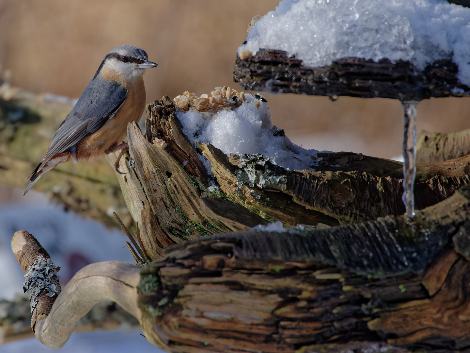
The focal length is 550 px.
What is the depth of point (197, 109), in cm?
30.3
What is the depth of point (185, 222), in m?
0.291
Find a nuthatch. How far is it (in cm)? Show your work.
Position in the image: (101, 111)
Opposite edges: (25, 193), (145, 52)
Apparent size = √((145 − 25)² + (193 − 52)²) = 185 px
Physical size ≈ 13.0 cm
Depth = focal length × physical size / apparent size = 550 × 13.0 / 185 = 38.6 cm
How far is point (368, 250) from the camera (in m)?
0.222
